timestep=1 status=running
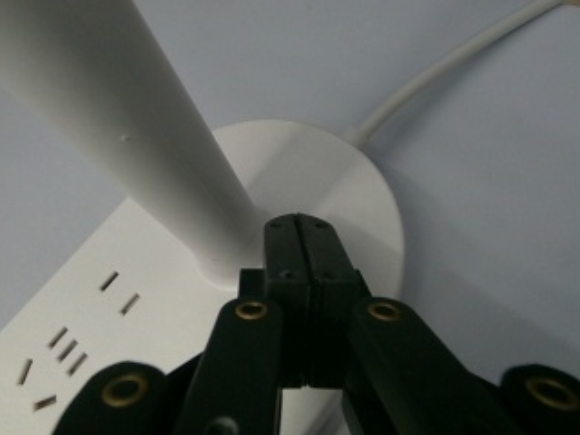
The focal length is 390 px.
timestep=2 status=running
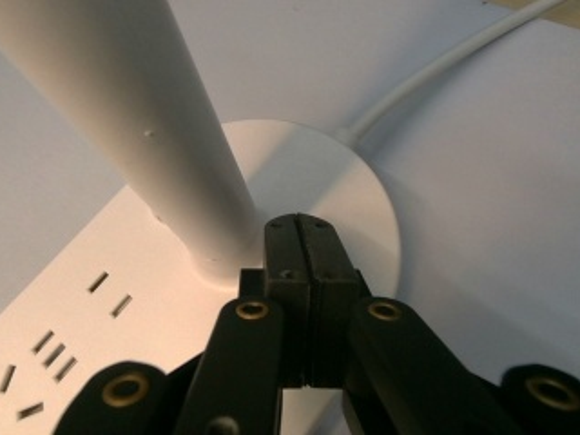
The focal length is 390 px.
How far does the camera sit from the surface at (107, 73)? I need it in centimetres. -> 4.8 cm
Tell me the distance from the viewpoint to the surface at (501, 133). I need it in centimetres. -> 16.1 cm
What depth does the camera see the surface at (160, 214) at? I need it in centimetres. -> 8.3 cm
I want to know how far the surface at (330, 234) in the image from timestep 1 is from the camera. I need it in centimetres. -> 9.2 cm
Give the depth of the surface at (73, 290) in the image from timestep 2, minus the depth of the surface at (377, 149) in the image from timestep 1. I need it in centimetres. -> -4.3 cm
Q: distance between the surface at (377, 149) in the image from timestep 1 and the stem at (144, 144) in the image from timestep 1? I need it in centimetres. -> 11.8 cm
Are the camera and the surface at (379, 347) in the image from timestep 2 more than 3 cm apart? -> yep
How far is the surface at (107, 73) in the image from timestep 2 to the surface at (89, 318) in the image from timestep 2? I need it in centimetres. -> 9.3 cm
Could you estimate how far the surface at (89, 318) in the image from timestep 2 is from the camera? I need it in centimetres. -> 11.7 cm
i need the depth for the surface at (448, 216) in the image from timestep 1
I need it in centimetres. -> 14.5 cm
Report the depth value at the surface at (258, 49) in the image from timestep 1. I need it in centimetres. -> 20.3 cm
